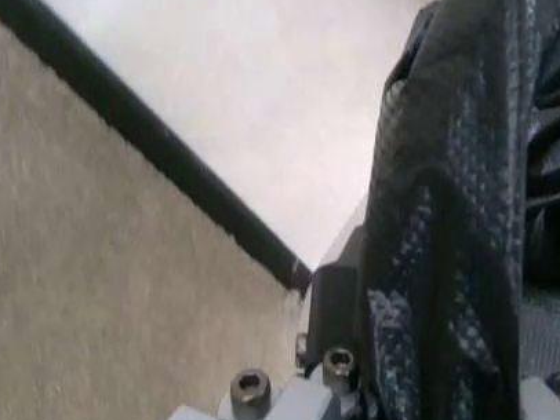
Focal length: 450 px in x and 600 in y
As far as I can tell, the spot at pixel 200,382 is 55.4 cm from the camera.
From the camera's viewpoint, the closer of the spot at pixel 437,313 and the spot at pixel 55,362 is the spot at pixel 437,313.
From the spot at pixel 200,382 to the spot at pixel 36,42 it is 32.6 cm.
